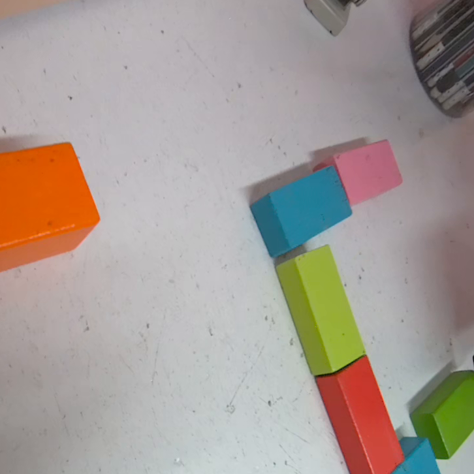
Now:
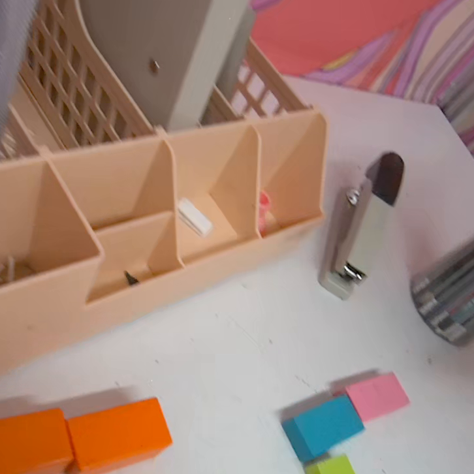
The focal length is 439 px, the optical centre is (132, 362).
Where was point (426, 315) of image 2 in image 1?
[424, 71]
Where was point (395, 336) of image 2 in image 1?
[389, 95]
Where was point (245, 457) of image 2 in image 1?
[202, 250]
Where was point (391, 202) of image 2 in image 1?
out of view
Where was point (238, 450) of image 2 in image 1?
[193, 241]
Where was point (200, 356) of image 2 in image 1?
[139, 97]
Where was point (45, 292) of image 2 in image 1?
out of view
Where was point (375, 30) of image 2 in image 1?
out of view
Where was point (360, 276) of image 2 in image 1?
out of view
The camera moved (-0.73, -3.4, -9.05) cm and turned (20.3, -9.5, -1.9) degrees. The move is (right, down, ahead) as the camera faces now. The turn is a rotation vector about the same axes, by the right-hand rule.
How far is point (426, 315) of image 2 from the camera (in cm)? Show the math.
Match in image 1: (424, 71)
Lens distortion: small, but non-square pixels can throw off triangulation
Depth ≈ 42.3 cm
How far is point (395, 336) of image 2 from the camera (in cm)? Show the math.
Match in image 1: (389, 95)
Lens distortion: small, but non-square pixels can throw off triangulation
Depth ≈ 40.2 cm
